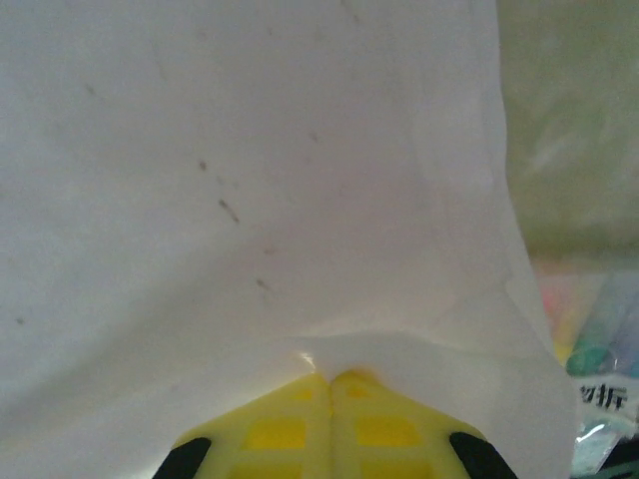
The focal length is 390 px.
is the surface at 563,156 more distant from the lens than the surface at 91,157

yes

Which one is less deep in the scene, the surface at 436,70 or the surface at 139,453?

surface at 436,70

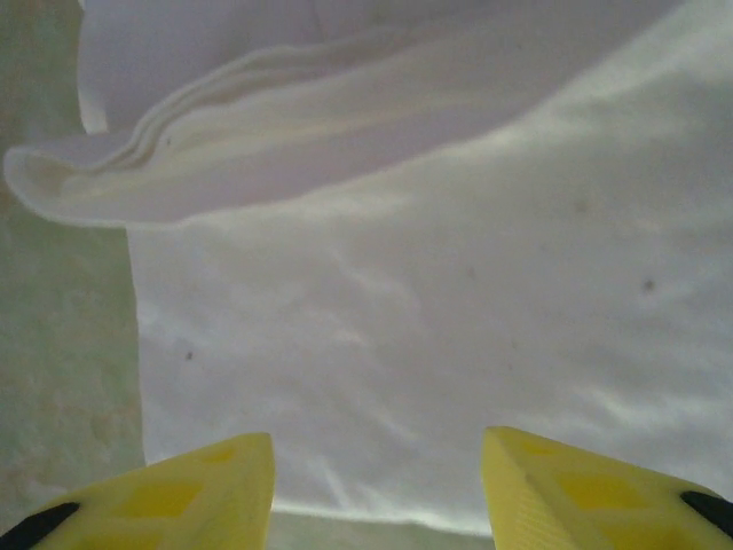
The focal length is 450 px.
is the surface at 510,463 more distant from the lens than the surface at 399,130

no

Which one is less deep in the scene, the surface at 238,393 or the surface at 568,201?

surface at 568,201

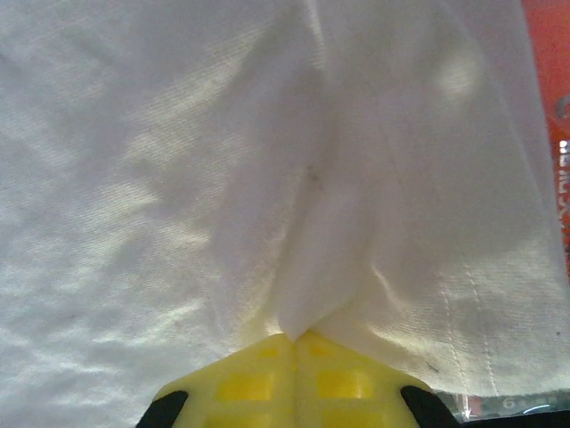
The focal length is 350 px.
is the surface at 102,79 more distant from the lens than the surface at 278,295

no

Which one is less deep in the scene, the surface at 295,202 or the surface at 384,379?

surface at 384,379

